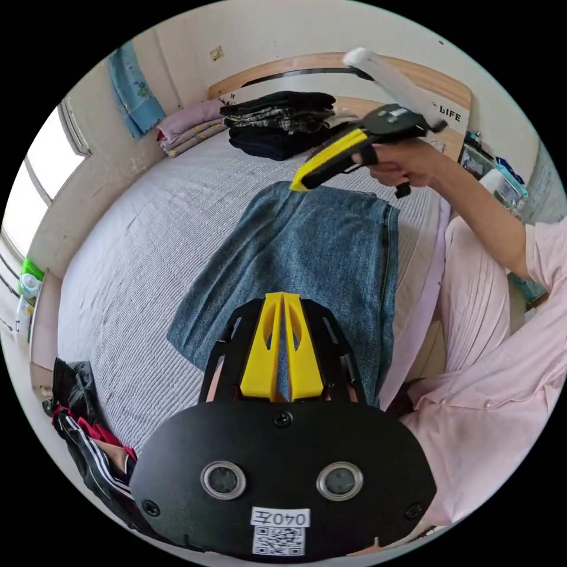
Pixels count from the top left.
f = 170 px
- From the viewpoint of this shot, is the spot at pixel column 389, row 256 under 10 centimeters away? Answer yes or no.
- No
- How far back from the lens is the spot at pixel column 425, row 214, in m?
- About 0.298 meters
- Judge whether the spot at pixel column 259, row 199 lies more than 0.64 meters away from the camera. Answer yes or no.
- No
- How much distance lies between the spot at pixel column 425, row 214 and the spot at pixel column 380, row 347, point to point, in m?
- About 0.365 meters
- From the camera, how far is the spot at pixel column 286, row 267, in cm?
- About 24.0 centimeters
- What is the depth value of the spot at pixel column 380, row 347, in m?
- About 0.173 meters
